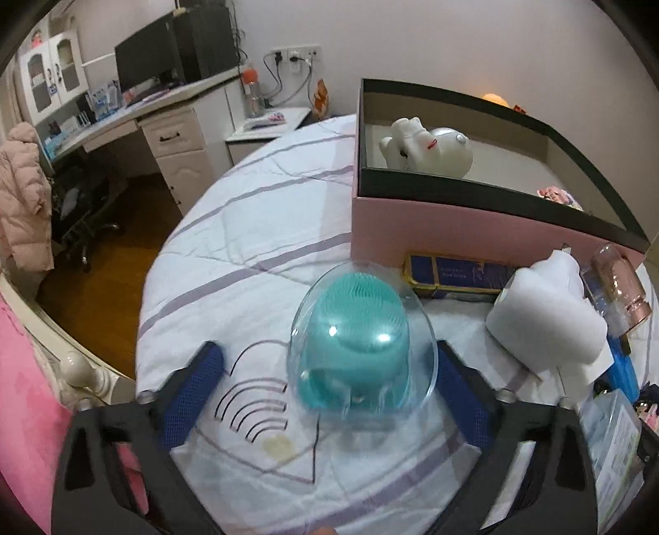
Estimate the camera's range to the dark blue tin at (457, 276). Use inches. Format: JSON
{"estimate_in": 4.6}

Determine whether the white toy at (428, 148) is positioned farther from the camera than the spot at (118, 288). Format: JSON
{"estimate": false}

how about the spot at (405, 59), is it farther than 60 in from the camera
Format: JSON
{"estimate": false}

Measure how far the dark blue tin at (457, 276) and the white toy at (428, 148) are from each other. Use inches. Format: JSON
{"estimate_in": 3.4}

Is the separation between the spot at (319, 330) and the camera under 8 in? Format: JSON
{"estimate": true}

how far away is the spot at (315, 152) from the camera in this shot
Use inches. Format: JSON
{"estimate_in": 8.6}

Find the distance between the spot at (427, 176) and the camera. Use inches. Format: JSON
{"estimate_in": 3.7}

